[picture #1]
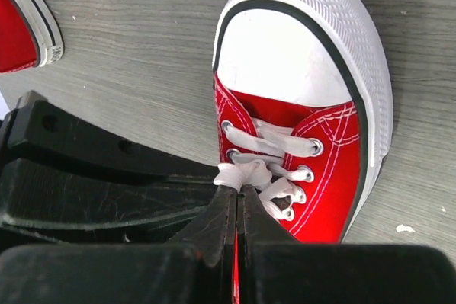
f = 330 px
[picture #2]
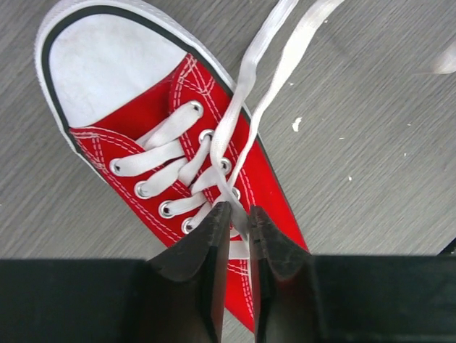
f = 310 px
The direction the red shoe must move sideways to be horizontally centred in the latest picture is right.
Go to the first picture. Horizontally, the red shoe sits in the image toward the right.
